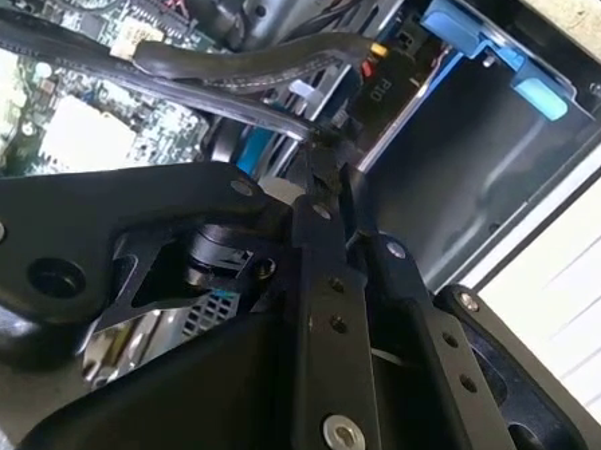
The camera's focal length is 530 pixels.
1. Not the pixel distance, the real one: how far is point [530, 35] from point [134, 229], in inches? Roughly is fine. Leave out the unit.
4
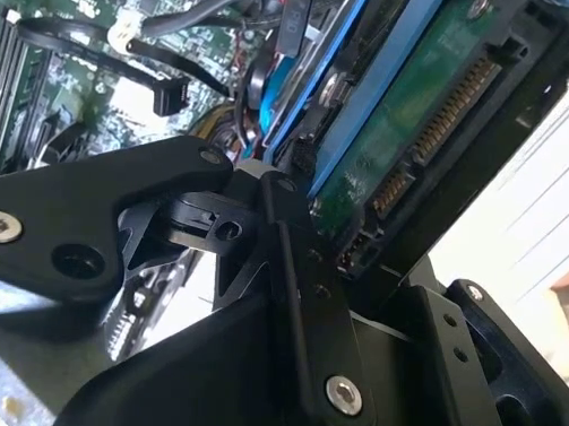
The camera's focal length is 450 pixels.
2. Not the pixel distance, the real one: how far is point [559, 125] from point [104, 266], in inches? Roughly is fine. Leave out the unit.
16
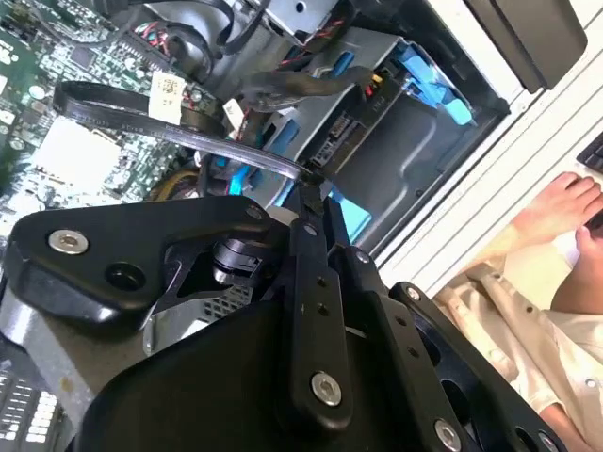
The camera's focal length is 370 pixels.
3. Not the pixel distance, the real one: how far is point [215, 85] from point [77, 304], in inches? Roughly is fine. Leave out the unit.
10
